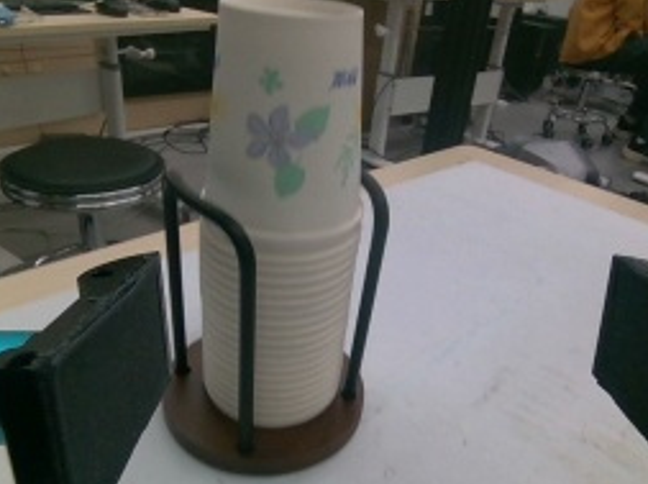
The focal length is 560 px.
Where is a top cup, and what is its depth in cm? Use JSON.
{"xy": [283, 183], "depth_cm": 20.7}
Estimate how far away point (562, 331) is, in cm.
39.0
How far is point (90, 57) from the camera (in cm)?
175.4
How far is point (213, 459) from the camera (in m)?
0.26
